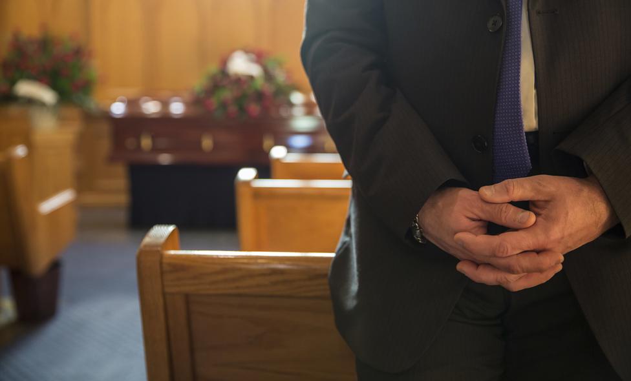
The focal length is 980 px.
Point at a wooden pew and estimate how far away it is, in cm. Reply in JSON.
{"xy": [290, 213], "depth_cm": 496.5}
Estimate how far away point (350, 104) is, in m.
3.917
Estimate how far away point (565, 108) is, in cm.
384.2
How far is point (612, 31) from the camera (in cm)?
383.5
